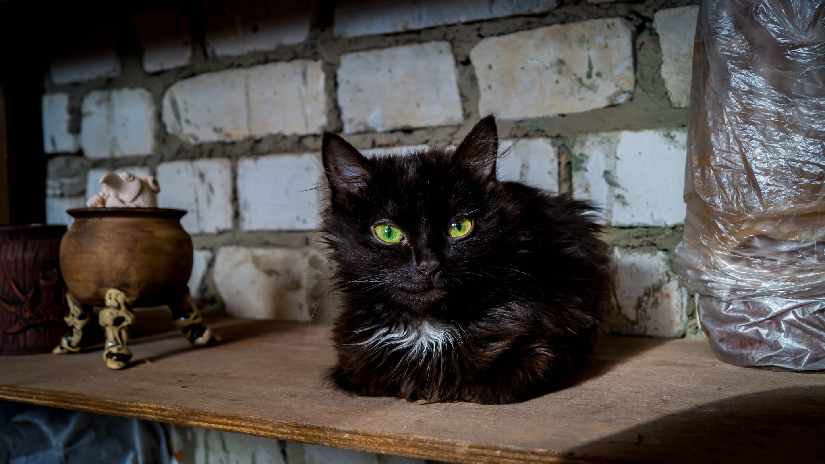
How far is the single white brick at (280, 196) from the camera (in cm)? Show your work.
Endpoints: (237, 194), (323, 194)
Real size ~ 9.5 cm
Size in pixels = 323 - 237 = 86 px
Focal length ~ 940 px
Depth = focal length * real size / size in pixels = 940 * 9.5 / 86 = 103.8 cm
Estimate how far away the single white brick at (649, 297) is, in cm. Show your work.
Endpoints: (656, 250), (656, 336)
Real size ~ 8.3 cm
Size in pixels = 336 - 250 = 86 px
Depth = focal length * real size / size in pixels = 940 * 8.3 / 86 = 90.7 cm
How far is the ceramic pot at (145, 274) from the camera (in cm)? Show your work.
Endpoints: (61, 338), (217, 338)
Real size ~ 13.9 cm
Size in pixels = 217 - 61 = 156 px
Depth = focal length * real size / size in pixels = 940 * 13.9 / 156 = 83.8 cm
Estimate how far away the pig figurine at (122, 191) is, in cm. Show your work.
Endpoints: (86, 202), (156, 201)
Real size ~ 6.5 cm
Size in pixels = sqrt((156 - 86)**2 + (202 - 201)**2) = 70 px
Depth = focal length * real size / size in pixels = 940 * 6.5 / 70 = 87.3 cm
